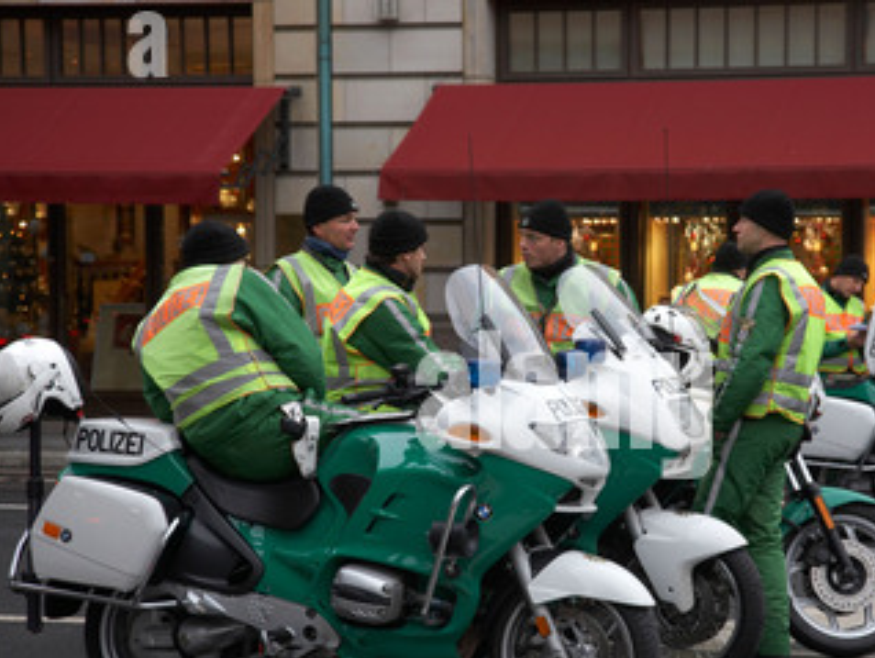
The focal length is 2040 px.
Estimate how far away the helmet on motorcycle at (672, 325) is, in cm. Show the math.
Opposite edges: (644, 311), (710, 346)
Physical span: about 30.0 cm
Apparent span = sqrt((710 - 644)^2 + (346 - 311)^2) = 75 px
Depth = focal length * physical span / apparent span = 2040 * 30.0 / 75 = 816.0 cm
